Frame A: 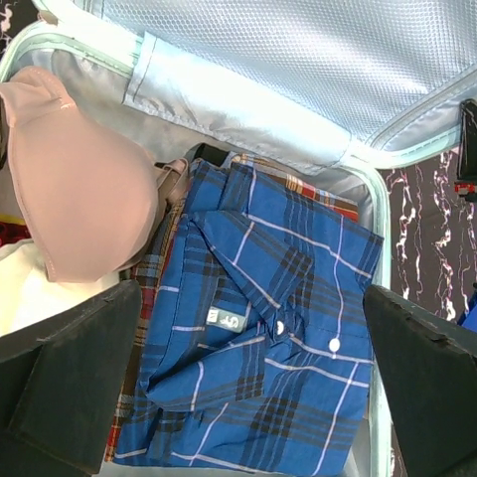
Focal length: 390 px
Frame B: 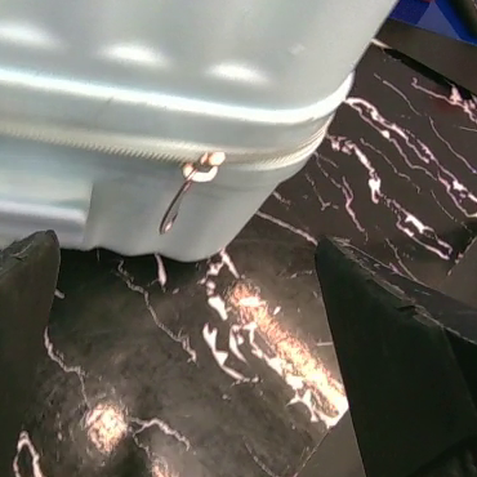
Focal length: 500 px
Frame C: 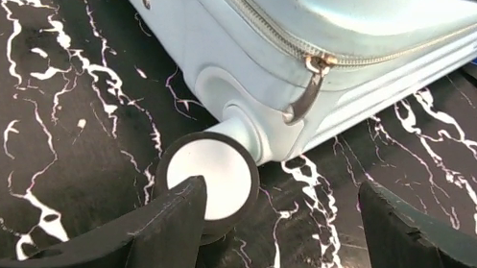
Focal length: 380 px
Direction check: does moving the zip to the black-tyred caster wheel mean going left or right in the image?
Left

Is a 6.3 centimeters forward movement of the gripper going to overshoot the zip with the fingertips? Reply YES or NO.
YES

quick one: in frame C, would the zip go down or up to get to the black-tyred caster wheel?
Down

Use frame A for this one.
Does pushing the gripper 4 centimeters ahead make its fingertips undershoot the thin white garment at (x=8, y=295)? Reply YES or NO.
YES

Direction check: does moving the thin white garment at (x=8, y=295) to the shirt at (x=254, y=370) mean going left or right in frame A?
Right

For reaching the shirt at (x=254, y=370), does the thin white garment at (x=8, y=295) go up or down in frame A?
Down

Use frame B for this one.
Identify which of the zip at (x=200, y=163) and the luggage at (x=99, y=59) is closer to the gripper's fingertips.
The zip

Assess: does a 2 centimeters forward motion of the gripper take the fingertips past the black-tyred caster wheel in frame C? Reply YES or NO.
NO

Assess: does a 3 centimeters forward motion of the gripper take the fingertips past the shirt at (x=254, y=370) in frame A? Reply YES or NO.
NO

